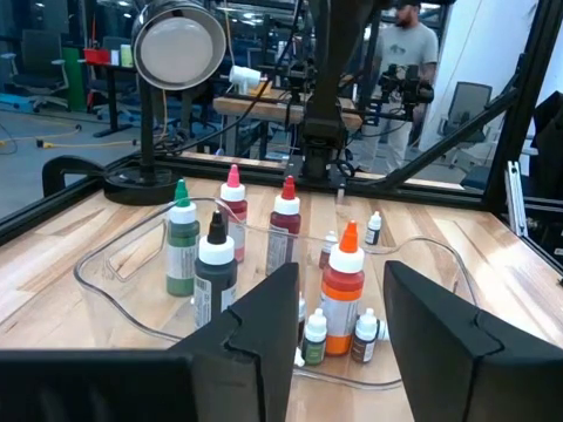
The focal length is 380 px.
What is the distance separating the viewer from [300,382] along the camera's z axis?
0.305 metres

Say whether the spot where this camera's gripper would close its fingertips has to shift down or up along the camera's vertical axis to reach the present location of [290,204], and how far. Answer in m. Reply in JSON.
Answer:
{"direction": "up", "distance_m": 0.027}

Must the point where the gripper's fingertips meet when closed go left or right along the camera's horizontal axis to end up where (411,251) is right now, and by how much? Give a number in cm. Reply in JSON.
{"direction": "right", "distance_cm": 17.5}

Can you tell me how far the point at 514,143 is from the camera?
70.9 centimetres

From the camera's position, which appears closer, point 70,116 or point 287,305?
point 287,305

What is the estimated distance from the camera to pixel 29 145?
3.700 meters

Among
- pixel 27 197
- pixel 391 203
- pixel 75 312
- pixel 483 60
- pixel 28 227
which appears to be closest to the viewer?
pixel 75 312

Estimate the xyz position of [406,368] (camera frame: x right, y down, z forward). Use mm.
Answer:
(29, 37, 85)

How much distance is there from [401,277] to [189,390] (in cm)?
6.7

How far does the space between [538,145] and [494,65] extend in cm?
252.4

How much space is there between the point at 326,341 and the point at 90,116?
5042mm

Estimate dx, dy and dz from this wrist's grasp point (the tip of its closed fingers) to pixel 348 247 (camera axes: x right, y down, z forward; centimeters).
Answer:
(3.7, 1.0, 19.8)

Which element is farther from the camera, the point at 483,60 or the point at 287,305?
the point at 483,60

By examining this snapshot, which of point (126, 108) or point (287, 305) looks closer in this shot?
point (287, 305)

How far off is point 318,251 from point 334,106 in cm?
27.4

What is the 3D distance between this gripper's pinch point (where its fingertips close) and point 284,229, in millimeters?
318

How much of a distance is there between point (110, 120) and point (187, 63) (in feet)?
13.692

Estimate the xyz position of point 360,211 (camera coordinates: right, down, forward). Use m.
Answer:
(0.146, 0.001, 0.687)

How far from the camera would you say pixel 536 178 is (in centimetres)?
209.0

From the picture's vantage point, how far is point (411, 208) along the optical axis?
73.8 centimetres

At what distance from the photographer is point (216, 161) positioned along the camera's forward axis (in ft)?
2.717

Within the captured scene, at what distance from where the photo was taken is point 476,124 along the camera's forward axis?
28.51 inches

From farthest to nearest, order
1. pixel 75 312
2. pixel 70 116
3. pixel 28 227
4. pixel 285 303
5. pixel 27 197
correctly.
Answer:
pixel 70 116 → pixel 27 197 → pixel 28 227 → pixel 75 312 → pixel 285 303

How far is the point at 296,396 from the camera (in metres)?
0.293

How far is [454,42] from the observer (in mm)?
4098

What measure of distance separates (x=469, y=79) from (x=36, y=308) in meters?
4.778

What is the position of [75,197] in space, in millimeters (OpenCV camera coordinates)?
(-318, -21, 614)
